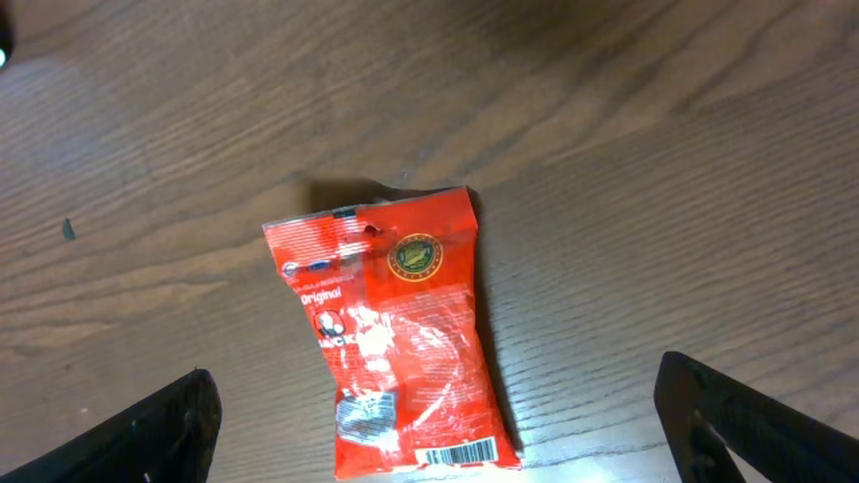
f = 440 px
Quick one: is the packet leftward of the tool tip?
Yes
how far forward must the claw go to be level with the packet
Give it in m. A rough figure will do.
0.13 m
